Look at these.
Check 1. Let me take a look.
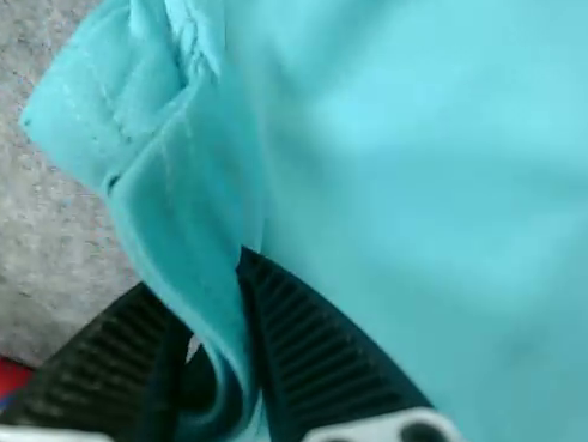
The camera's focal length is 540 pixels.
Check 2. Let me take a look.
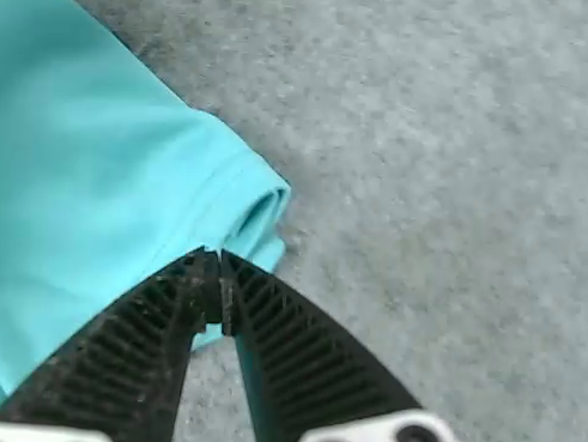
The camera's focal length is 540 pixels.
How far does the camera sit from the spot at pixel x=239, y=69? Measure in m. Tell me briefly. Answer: Around 0.233 meters.
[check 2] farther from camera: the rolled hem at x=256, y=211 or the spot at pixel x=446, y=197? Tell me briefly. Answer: The spot at pixel x=446, y=197 is further away.
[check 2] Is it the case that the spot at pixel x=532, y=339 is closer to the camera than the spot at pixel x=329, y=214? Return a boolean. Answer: false
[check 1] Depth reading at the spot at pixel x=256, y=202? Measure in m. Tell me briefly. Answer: Roughly 0.144 meters from the viewpoint.
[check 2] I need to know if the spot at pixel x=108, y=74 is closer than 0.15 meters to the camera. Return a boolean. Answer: false
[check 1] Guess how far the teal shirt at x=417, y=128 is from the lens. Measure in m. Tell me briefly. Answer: Looks like 0.133 meters.
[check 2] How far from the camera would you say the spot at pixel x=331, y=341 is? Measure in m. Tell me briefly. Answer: It's 0.101 meters away.
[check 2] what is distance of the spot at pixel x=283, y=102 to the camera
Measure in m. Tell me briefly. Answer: 0.240 meters or so.
